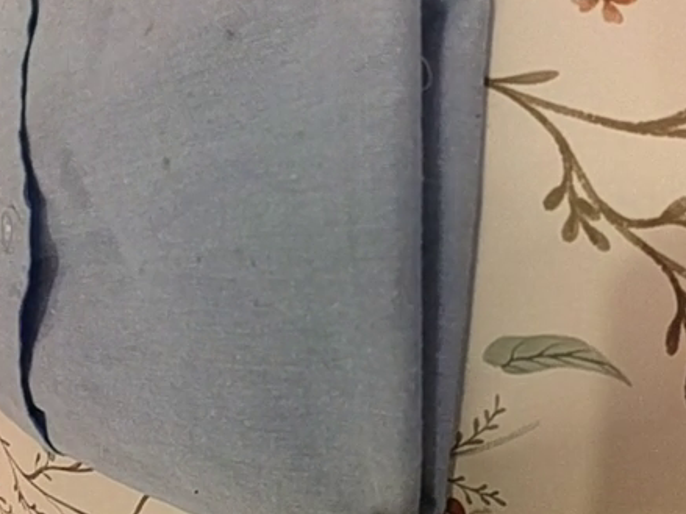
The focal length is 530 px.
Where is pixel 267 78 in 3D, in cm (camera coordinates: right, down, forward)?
(-1.7, -3.9, 11.2)

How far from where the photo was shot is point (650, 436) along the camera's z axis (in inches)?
2.86

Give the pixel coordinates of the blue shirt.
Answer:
[233,208]

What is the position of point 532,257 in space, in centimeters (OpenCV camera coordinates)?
(3.1, 0.0, 8.5)

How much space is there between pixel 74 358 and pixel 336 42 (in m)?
0.131

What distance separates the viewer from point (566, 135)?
3.22 inches

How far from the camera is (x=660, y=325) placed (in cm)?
7.3

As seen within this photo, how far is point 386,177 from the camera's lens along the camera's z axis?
0.095 metres

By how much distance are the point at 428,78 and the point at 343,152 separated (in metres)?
0.021

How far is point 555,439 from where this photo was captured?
0.266 feet

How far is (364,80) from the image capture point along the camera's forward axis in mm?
98

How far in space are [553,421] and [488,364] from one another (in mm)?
15

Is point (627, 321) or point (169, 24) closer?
point (627, 321)

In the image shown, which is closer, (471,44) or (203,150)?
(471,44)

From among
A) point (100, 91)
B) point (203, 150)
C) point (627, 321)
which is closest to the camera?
point (627, 321)

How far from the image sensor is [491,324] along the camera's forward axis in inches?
3.47

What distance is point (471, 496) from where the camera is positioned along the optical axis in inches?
3.50

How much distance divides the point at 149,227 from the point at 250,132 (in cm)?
4.2
